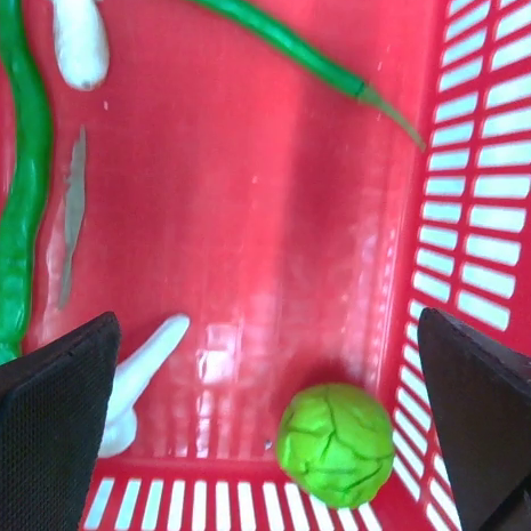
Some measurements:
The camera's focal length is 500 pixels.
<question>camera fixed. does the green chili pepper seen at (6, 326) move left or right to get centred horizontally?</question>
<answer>Right</answer>
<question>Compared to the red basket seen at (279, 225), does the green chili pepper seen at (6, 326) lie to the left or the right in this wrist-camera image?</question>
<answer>Left</answer>
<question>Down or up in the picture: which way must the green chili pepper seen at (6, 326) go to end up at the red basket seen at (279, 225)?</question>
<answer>Up</answer>
